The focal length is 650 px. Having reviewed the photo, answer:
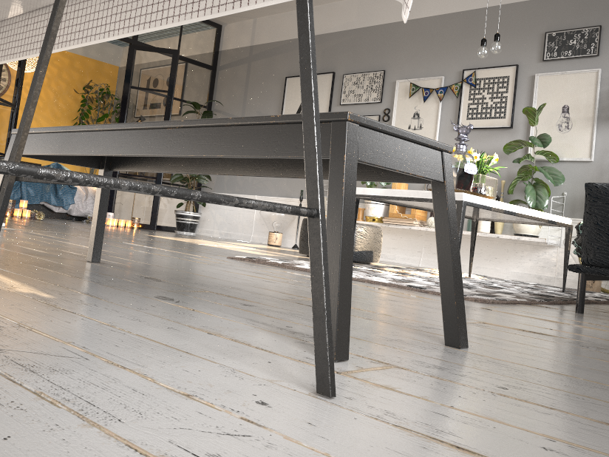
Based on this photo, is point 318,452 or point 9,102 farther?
point 9,102

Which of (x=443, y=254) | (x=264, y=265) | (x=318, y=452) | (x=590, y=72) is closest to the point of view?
(x=318, y=452)

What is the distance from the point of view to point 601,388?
120cm

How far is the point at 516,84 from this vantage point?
6054 millimetres

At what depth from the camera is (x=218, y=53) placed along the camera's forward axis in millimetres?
9183

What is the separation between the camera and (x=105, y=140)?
1842 mm

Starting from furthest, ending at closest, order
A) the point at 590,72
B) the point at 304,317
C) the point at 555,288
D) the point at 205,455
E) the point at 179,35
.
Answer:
the point at 179,35, the point at 590,72, the point at 555,288, the point at 304,317, the point at 205,455

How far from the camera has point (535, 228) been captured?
18.4ft

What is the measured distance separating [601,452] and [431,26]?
649cm

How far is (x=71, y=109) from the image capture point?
1047cm

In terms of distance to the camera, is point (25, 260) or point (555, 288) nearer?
point (25, 260)

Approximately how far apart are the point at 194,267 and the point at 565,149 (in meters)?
3.97

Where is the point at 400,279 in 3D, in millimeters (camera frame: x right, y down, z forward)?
(537, 282, 3689)

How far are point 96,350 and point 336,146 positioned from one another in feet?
1.82

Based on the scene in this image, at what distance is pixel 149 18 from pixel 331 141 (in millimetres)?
506

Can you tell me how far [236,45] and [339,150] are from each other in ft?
26.7

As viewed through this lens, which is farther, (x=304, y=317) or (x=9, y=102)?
(x=9, y=102)

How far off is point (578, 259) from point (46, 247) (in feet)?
12.6

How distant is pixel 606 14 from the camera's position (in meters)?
5.54

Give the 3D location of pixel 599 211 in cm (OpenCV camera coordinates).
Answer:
(127, -7, 282)

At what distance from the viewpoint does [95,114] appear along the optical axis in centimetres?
1078

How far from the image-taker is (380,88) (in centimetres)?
712

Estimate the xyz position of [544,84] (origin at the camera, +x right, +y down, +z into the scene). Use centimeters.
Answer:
(218, -130, 585)
